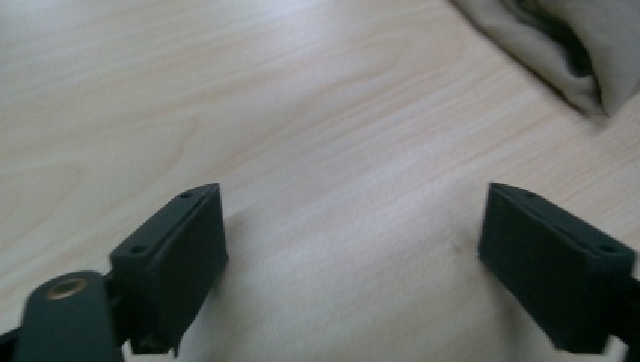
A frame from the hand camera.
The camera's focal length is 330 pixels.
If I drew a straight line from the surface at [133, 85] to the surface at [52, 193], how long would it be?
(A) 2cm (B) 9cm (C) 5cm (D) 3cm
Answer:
(C) 5cm
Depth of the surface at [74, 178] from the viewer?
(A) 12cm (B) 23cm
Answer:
(A) 12cm
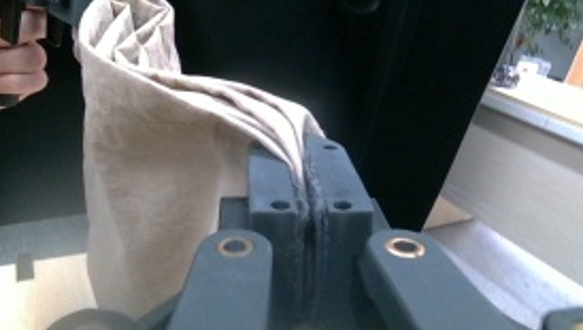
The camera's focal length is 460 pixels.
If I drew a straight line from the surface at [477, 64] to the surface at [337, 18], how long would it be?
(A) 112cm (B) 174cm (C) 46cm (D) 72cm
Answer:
(C) 46cm
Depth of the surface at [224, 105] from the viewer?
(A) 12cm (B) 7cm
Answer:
(A) 12cm
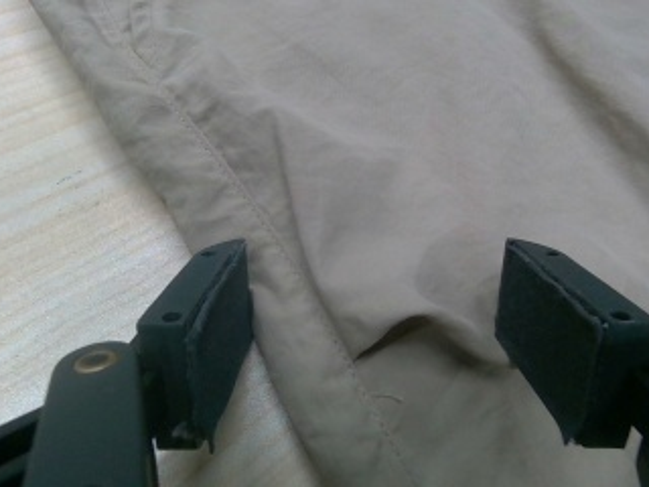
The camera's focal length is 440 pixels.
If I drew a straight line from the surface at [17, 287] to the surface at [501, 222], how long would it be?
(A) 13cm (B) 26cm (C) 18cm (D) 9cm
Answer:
(A) 13cm
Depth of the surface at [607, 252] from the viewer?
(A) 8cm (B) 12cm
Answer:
(B) 12cm
